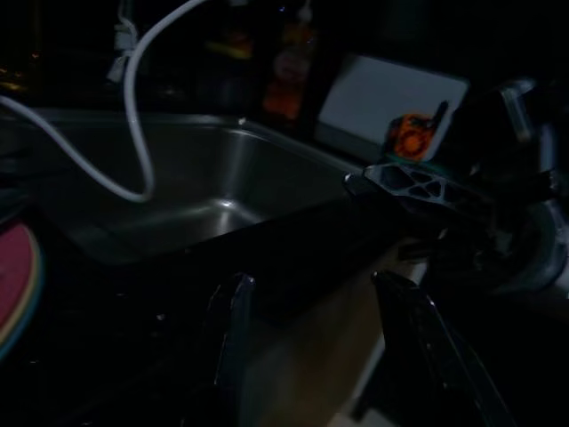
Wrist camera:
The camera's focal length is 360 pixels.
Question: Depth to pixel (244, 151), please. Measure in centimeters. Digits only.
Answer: 73.5

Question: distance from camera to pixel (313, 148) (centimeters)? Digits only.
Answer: 70.3

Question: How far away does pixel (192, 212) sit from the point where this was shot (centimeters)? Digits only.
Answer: 70.8

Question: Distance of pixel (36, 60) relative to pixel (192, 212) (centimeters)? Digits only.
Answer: 34.4

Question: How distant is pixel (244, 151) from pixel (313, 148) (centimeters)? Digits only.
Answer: 14.3

